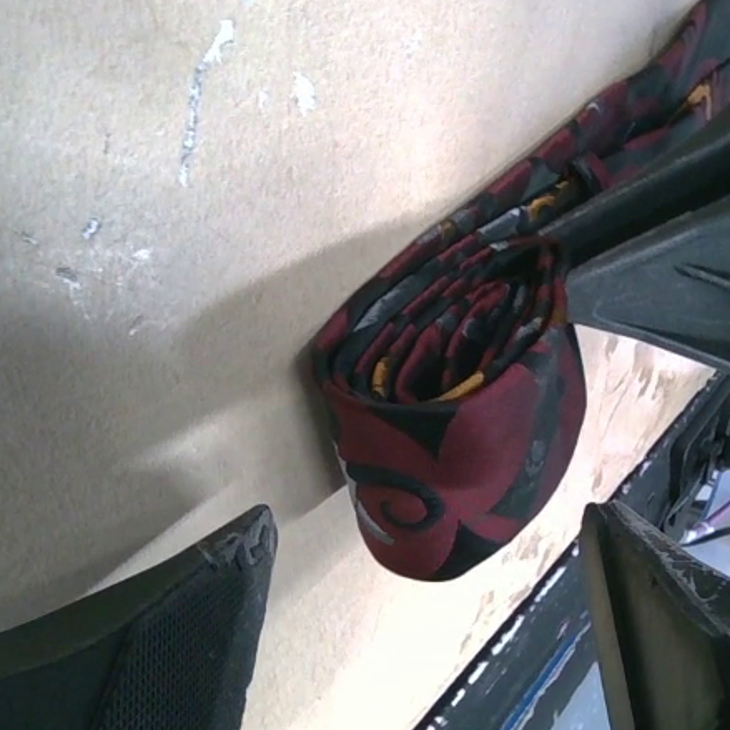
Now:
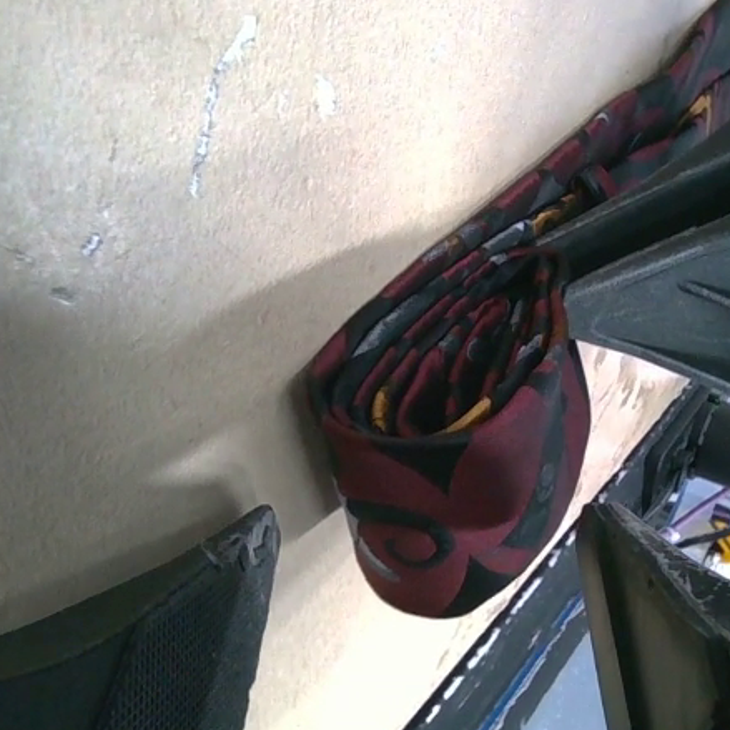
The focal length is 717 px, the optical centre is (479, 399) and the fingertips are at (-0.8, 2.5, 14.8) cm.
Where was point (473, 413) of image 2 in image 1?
[466, 384]
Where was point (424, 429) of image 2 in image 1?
[420, 396]
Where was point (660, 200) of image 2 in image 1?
[658, 187]
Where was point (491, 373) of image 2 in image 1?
[488, 350]
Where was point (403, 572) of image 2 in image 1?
[396, 534]
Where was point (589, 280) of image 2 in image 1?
[589, 266]
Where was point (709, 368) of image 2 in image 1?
[711, 349]
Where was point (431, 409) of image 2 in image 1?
[428, 379]
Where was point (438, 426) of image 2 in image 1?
[432, 394]
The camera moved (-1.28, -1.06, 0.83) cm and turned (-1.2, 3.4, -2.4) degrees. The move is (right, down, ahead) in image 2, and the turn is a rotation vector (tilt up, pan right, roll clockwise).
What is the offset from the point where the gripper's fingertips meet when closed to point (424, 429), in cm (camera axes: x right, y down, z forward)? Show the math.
Match in image 1: (420, 396)
Lens distortion: small
With the camera's turn undone = (420, 396) rotated by (1.2, -3.4, 2.4) degrees = (377, 378)
Parallax in y = 378 - 429 = -51 px
Pixels from centre = 378 - 399 = -21 px
Depth = (focal length · move down - pixels from centre · move ahead) / parallax = (717 · (-1.06) - (-21) · 0.83) / (-51) = (-760.02 - (-17.43)) / (-51) = -742.59 / (-51) = 14.6 cm
Right of the camera = (x - centre x) · depth / focal length = (424 - 479) · 14.6 / 717 = -1.1 cm
Down from the camera = (y - centre y) · depth / focal length = (429 - 399) · 14.6 / 717 = 0.6 cm
Offset = (right, down, depth) - fingertips = (-1.1, 0.6, 14.6) - (-0.8, 2.5, 14.8) = (-0.3, -1.9, -0.2) cm
Is that point where the fingertips would close? maybe
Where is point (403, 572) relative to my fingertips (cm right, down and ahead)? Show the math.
Match in image 1: (396, 534)
Lens distortion: small
With the camera's turn undone = (396, 534) rotated by (1.2, -3.4, 2.4) degrees = (348, 515)
Parallax in y = 515 - 572 = -57 px
Pixels from centre = 515 - 399 = 116 px
Depth = (focal length · move down - pixels from centre · move ahead) / parallax = (717 · (-1.06) - 116 · 0.83) / (-57) = (-760.02 - 96.28) / (-57) = -856.3 / (-57) = 15.0 cm
Right of the camera = (x - centre x) · depth / focal length = (403 - 479) · 15.0 / 717 = -1.6 cm
Down from the camera = (y - centre y) · depth / focal length = (572 - 399) · 15.0 / 717 = 3.6 cm
Offset = (right, down, depth) - fingertips = (-1.6, 3.6, 15.0) - (-0.8, 2.5, 14.8) = (-0.8, 1.1, 0.2) cm
Is that point where the fingertips would close? yes
